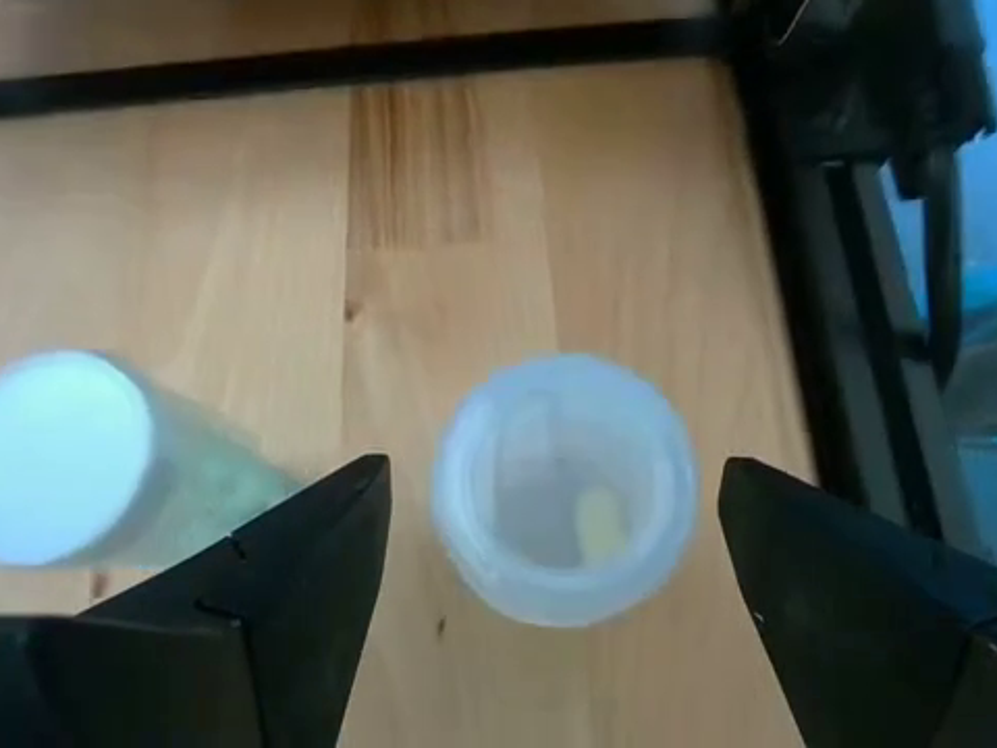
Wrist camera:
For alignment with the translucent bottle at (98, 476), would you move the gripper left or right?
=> left
